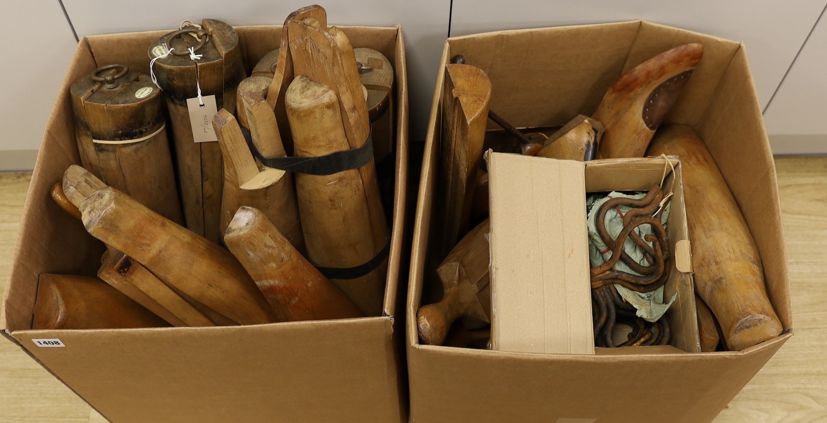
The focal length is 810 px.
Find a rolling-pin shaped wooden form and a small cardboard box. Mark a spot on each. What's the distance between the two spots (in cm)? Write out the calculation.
Rolling-pin shaped wooden form: pixel (719, 244), depth: about 116.4 cm
Small cardboard box: pixel (567, 247), depth: about 107.7 cm
Difference across the image: about 23.6 cm
Depth difference = 116.4 - 107.7 = 8.7 cm
Total distance = sqrt(difference across the image^2 + depth difference^2) = sqrt(23.6^2 + 8.7^2) = 25.2 cm
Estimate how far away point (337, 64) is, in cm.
102.2
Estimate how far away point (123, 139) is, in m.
1.190
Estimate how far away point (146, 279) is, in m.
1.087
